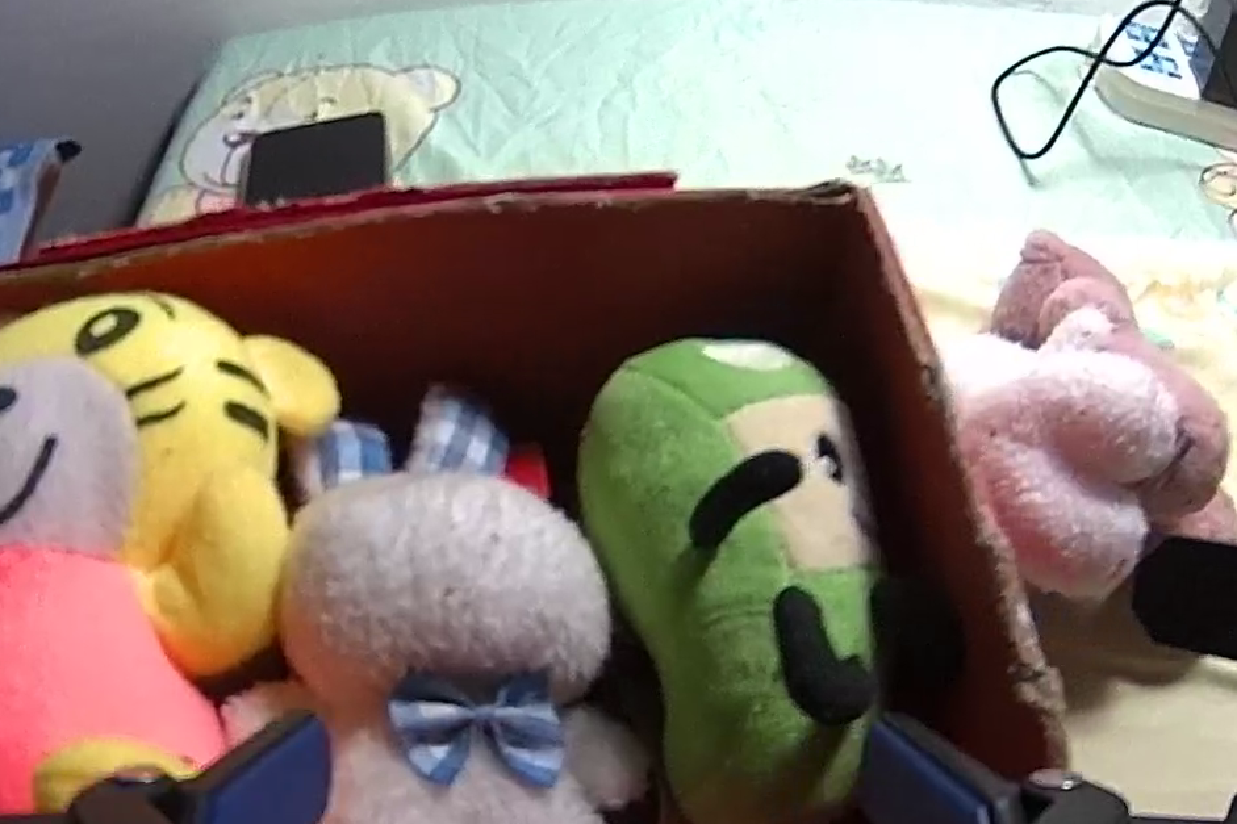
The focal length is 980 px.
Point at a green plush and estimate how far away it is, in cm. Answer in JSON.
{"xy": [734, 561], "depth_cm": 21.6}
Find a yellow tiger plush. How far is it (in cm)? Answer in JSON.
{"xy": [54, 507], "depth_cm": 19.4}
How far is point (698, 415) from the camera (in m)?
0.230
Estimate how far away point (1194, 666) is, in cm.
30.7
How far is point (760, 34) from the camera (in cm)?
54.6
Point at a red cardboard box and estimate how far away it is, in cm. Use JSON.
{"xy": [381, 234], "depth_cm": 25.0}
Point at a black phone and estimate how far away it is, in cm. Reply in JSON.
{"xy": [317, 160], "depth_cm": 45.5}
